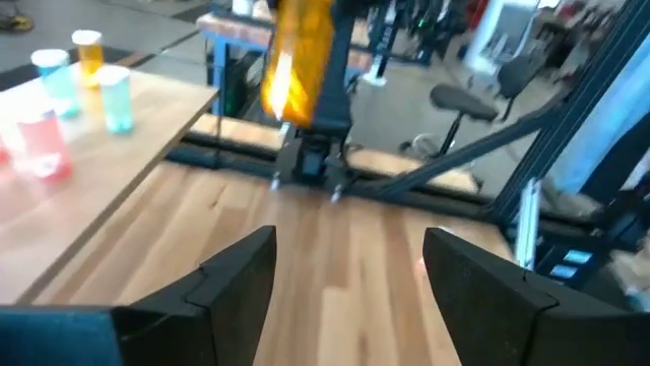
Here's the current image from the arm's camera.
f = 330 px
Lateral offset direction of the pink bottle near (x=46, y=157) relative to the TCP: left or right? left
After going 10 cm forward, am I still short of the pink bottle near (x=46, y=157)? yes
